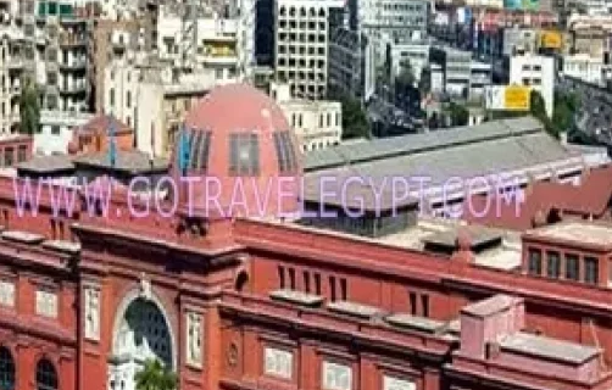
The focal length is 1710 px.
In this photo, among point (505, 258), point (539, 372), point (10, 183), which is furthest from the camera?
point (10, 183)

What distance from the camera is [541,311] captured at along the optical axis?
52777 mm

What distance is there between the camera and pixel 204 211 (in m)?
57.9

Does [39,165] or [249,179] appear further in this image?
[39,165]

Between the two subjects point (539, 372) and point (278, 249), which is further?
point (278, 249)

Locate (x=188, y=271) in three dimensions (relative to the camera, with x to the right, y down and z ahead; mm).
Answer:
(-4025, 2607, 58335)

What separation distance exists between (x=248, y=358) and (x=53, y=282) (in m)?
10.3

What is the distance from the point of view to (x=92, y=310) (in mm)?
61510

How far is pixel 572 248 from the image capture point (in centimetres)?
5223

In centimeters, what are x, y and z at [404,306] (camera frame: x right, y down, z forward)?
(320, 364, 5579)

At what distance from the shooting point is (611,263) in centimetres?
5207

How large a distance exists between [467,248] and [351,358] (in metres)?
5.19

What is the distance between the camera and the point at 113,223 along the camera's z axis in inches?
2368

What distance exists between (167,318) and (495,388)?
47.0ft

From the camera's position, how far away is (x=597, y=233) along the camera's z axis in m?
54.1

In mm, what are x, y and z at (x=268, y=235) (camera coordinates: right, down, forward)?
(-1273, 1397, 58391)

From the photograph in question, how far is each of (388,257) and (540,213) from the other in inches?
978

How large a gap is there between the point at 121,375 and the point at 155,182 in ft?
23.4

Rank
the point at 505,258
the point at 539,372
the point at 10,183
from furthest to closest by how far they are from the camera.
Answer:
the point at 10,183
the point at 505,258
the point at 539,372

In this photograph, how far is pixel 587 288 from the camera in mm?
51583

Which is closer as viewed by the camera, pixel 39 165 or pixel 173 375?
pixel 173 375

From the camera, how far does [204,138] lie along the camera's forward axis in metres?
60.8

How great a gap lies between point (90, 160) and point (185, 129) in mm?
11299
